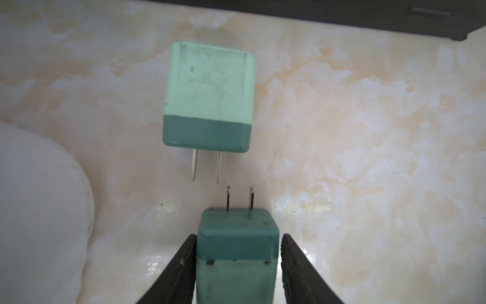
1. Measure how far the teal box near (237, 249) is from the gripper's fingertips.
About 1.7 cm
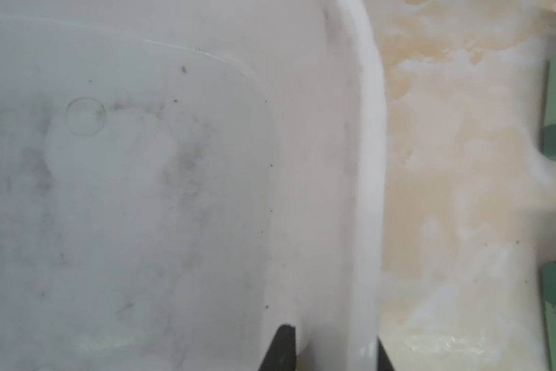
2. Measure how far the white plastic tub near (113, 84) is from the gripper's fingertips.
About 10.4 cm
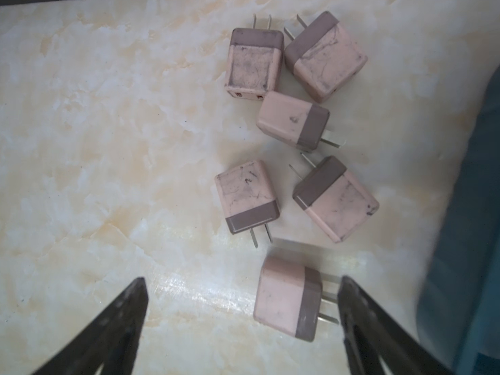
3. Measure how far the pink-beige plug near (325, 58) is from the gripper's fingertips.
About 15.2 cm
